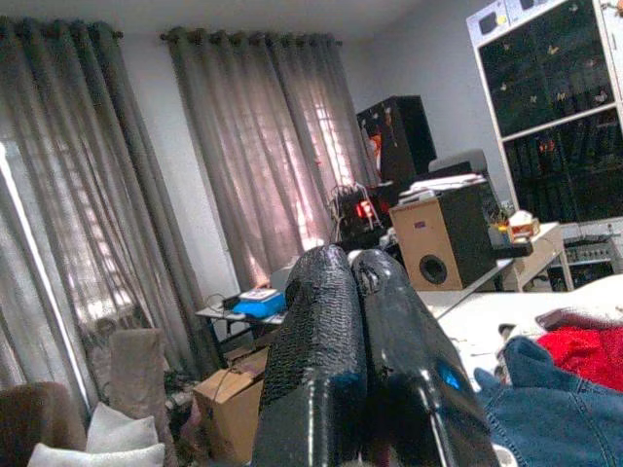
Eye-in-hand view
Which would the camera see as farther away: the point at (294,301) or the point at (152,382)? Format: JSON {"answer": "point at (152,382)"}
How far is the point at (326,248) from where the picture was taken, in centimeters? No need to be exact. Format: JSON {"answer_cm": 9}
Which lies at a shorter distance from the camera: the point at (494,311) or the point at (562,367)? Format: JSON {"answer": "point at (562,367)"}
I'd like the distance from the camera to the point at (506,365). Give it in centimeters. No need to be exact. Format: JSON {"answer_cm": 61}
